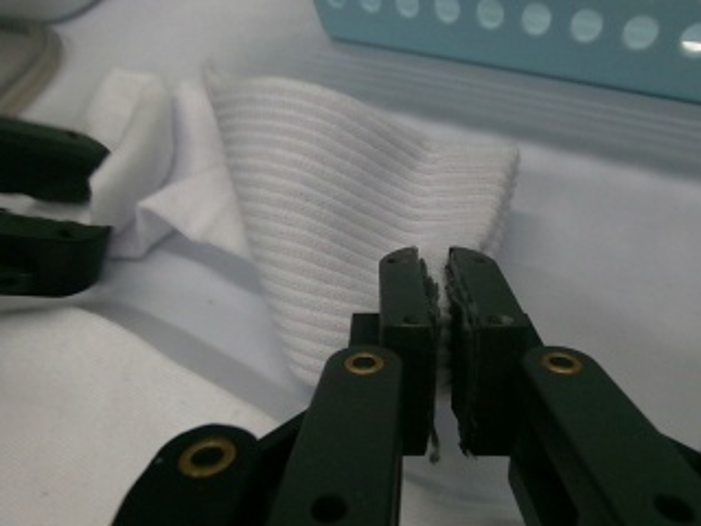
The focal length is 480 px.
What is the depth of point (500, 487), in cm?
9.9
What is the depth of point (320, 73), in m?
0.18
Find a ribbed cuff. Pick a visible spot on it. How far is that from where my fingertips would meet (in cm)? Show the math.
Where the fingertips would meet: at (432, 290), depth ≈ 11.2 cm
Ribbed cuff: at (336, 198), depth ≈ 10.0 cm
Forward = object depth - fingertip depth = 10.0 - 11.2 = -1.2 cm
Right of the fingertips ≈ -2.1 cm
Down from the fingertips ≈ -2.0 cm
Total distance = sqrt(forward^2 + right^2 + down^2) = sqrt((-1.2)^2 + (-2.1)^2 + (-2.0)^2) = 3.1 cm
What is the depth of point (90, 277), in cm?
13.6
